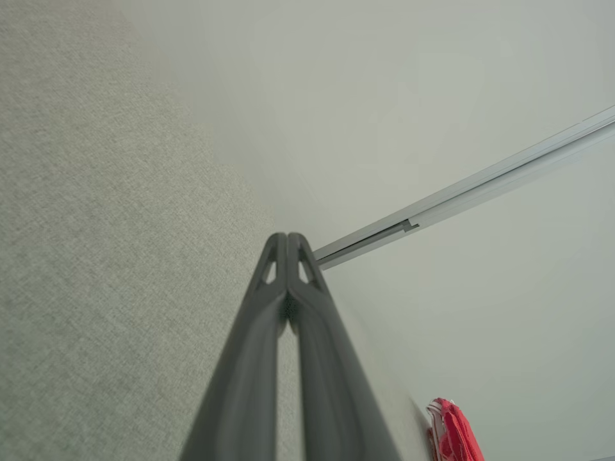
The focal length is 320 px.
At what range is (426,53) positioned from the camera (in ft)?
1.896

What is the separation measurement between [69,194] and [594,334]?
1.114 meters

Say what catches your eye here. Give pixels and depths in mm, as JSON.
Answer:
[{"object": "red garment", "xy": [453, 435], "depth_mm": 536}]

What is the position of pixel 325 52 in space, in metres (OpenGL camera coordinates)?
(0.034, 0.348, -0.597)

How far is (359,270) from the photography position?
2.718ft

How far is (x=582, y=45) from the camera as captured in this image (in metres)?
0.542

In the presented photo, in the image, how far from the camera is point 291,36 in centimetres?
59.1

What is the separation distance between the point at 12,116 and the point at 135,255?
0.107 m

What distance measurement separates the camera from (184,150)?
0.995 ft

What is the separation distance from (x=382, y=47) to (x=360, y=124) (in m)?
0.147

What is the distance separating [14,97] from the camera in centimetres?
17.4

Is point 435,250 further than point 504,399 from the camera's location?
No

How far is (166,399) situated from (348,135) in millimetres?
598

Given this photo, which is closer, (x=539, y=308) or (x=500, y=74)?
(x=500, y=74)

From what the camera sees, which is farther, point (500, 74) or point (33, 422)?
point (500, 74)

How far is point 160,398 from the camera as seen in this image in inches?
6.79

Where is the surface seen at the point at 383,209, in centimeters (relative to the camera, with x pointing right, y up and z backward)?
(17.6, 5.0, -73.5)

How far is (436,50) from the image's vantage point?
57.4 centimetres
